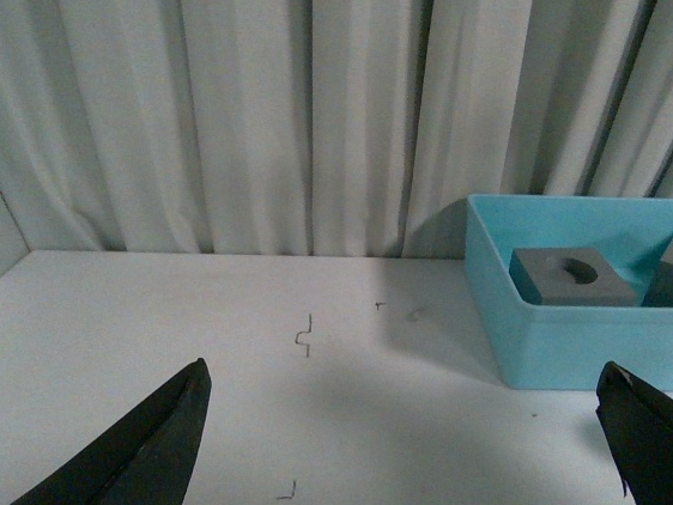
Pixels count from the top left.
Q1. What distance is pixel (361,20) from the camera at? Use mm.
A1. approx. 477 millimetres

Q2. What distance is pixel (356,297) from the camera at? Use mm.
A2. approx. 569 millimetres

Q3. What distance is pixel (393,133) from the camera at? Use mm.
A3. approx. 548 millimetres

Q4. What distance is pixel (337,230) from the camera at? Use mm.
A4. approx. 625 millimetres

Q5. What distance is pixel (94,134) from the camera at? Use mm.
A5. approx. 558 millimetres

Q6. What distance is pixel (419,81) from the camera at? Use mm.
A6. approx. 522 millimetres

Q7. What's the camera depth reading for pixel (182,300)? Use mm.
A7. approx. 565 millimetres

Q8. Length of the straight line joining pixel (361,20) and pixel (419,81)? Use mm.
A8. approx. 91 millimetres

